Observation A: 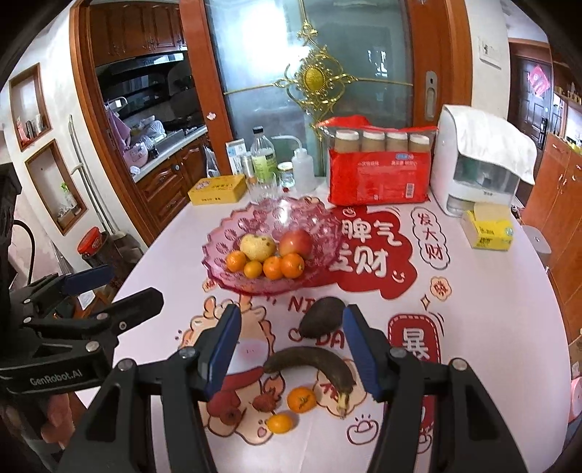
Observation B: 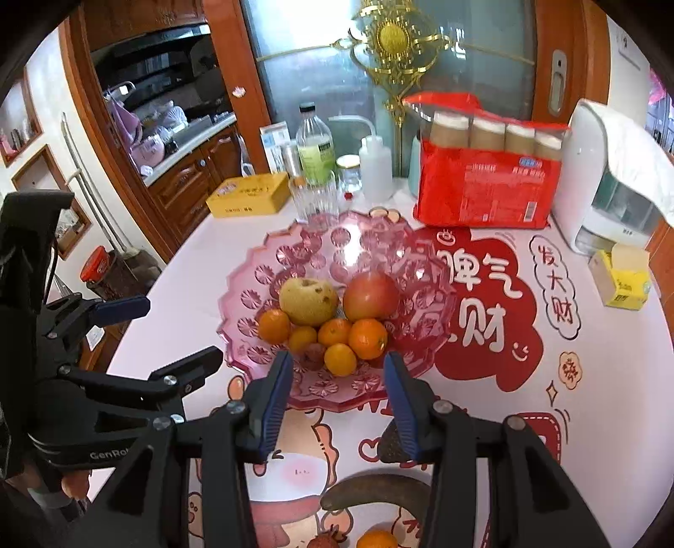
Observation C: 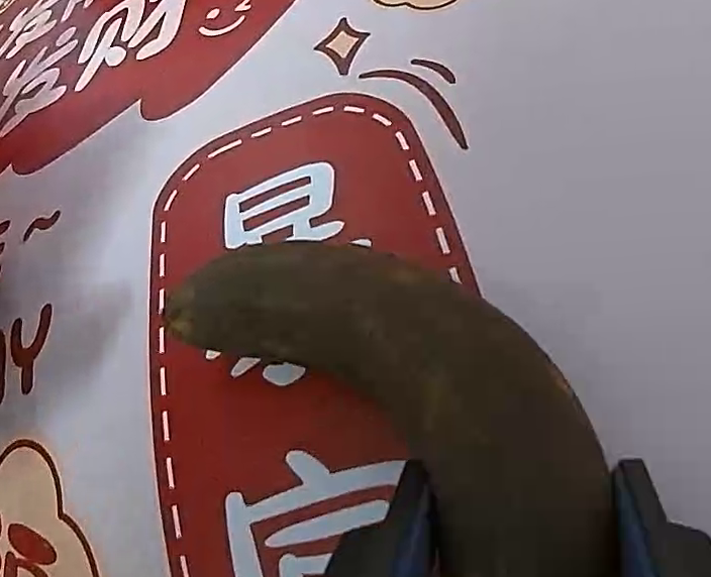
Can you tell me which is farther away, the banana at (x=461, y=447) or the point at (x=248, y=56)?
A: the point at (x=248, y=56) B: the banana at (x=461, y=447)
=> A: the point at (x=248, y=56)
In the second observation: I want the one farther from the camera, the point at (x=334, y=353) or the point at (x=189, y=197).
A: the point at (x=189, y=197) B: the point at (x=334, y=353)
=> A: the point at (x=189, y=197)
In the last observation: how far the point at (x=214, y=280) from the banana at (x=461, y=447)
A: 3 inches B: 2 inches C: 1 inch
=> A: 3 inches
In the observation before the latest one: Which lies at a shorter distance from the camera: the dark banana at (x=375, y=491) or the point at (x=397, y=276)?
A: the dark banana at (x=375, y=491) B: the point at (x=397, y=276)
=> A: the dark banana at (x=375, y=491)
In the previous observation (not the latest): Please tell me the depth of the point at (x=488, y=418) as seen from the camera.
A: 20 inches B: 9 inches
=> B: 9 inches
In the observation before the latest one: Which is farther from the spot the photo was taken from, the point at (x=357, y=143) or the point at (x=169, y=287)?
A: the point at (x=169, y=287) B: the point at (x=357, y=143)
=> B: the point at (x=357, y=143)
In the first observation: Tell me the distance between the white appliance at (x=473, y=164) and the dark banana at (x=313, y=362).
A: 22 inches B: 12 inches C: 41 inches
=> A: 22 inches
